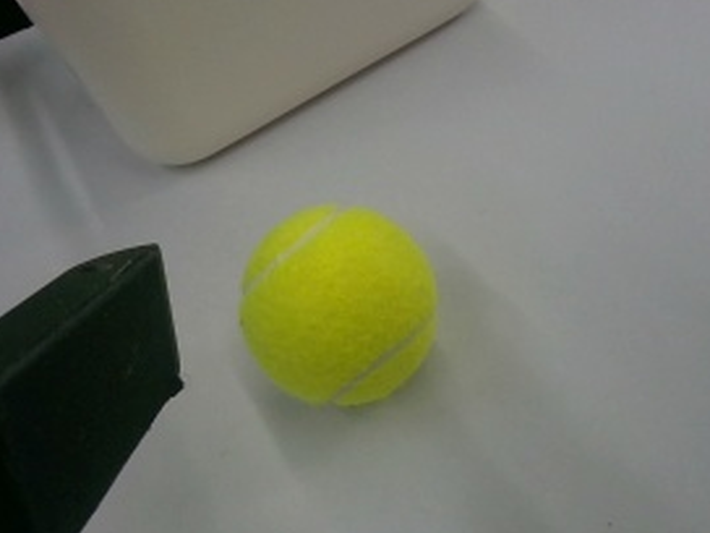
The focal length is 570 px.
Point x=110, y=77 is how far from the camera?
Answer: 0.272 m
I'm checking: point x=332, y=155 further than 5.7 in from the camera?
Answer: yes
